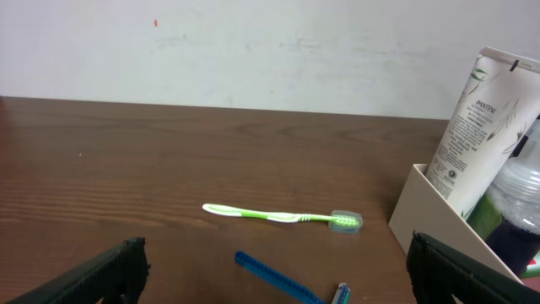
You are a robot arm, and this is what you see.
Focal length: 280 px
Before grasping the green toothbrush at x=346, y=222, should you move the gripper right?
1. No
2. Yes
2

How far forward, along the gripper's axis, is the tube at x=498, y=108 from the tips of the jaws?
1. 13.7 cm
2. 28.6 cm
1

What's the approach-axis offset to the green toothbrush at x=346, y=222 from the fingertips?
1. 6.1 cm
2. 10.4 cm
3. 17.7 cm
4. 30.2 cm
3

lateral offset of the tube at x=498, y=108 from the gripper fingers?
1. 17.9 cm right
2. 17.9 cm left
1

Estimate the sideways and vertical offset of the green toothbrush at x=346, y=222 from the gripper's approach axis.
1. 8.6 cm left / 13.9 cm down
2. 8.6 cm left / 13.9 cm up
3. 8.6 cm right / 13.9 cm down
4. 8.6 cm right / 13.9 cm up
3

